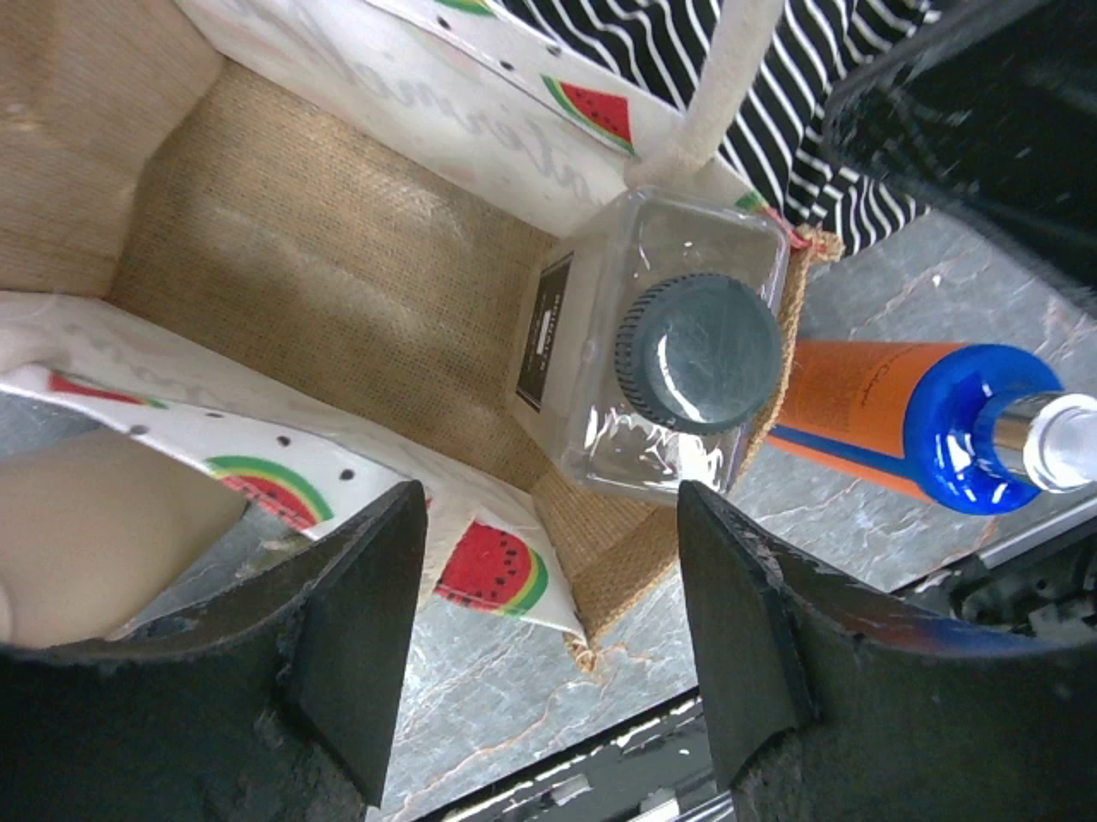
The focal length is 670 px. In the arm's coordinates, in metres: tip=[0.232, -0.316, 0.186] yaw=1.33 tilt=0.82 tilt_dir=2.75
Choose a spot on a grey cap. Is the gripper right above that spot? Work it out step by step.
Grey cap: pixel (695, 351)
Spot straight below the gripper: (492, 425)
Error right in the image ≈ 0.029 m
Error up in the image ≈ 0.032 m
Image right, in the arm's axes = (cos(yaw), sin(yaw)) = (cos(1.33), sin(1.33)) = (0.238, 0.971)
Image up, in the arm's axes = (-sin(yaw), cos(yaw)) = (-0.971, 0.238)
Move = error right × image right + error up × image up = 0.029 × (0.238, 0.971) + 0.032 × (-0.971, 0.238) = (-0.024, 0.036) m
Target = tip + move = (0.232, -0.316) + (-0.024, 0.036) = (0.208, -0.280) m
Length of the move = √((-0.024)² + 0.036²) = 0.043 m
Lined up (within 0.02 m)? 0.043 ≥ 0.02, so no
